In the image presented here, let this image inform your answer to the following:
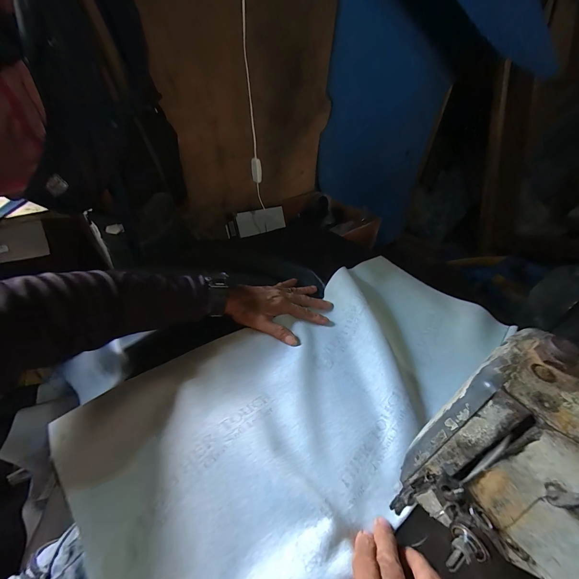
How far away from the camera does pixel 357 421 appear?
363 millimetres

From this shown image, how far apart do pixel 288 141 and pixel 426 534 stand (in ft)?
3.90

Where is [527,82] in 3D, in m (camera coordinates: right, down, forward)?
(1.370, -1.191, 1.644)

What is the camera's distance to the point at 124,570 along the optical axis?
10.26 inches

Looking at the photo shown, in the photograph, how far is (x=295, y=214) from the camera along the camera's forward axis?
1280 millimetres

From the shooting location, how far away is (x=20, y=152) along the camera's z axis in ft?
1.60

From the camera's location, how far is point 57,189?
1.919 ft

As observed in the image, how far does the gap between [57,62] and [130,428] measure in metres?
0.72

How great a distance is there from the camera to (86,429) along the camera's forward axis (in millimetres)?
328

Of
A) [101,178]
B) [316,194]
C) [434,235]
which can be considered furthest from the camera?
[434,235]

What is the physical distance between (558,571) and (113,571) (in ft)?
1.11

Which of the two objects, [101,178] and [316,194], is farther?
[316,194]

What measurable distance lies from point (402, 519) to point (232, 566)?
16.9 centimetres

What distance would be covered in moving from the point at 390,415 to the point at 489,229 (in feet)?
7.17

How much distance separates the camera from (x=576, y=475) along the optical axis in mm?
127

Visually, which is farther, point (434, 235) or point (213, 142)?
point (434, 235)

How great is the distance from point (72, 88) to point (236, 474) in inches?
32.43

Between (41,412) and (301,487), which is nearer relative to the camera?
(301,487)

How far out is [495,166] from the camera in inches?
76.30

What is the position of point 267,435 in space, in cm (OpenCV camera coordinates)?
(-2.6, 16.8, 32.9)

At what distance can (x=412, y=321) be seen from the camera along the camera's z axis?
0.61 meters

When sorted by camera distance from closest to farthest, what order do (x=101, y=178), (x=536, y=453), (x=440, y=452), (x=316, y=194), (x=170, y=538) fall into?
(x=536, y=453) → (x=440, y=452) → (x=170, y=538) → (x=101, y=178) → (x=316, y=194)

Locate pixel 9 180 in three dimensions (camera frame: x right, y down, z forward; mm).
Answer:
(-485, -189, 495)
